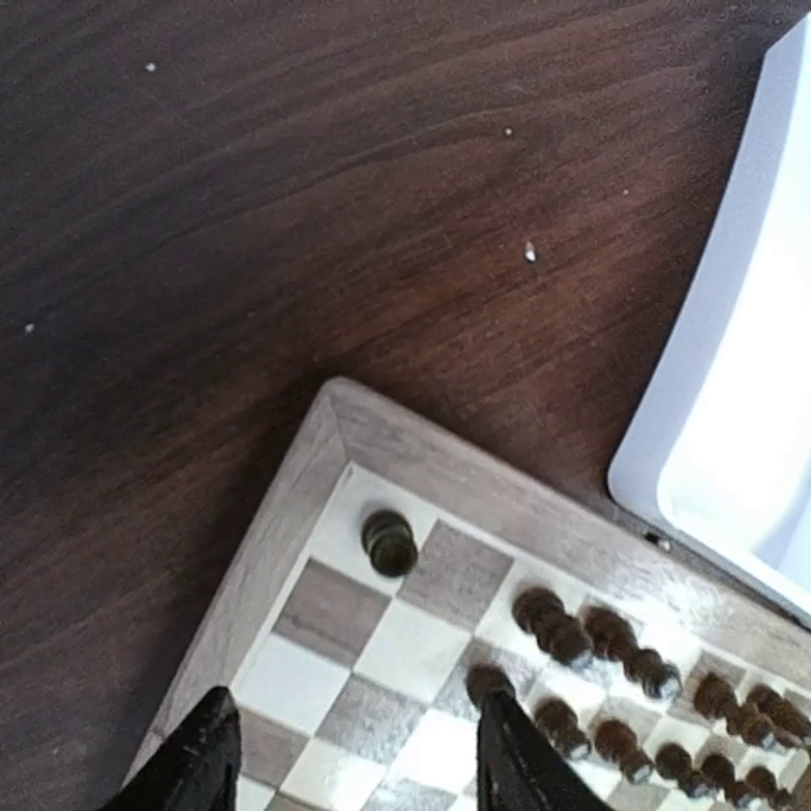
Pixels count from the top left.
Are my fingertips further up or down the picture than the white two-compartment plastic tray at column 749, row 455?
down
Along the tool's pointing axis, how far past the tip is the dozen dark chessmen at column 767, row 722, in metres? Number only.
0.027
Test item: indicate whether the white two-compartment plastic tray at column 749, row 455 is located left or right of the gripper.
right
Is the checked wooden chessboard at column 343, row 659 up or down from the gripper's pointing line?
down
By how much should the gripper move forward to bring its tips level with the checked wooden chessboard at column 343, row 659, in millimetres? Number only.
68
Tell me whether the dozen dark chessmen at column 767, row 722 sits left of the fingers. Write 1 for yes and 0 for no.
0
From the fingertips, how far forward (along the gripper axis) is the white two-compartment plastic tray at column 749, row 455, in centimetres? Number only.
11.7
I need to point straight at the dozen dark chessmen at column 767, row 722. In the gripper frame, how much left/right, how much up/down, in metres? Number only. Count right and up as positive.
(0.144, -0.068)
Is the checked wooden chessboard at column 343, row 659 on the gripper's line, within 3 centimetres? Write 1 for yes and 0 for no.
0
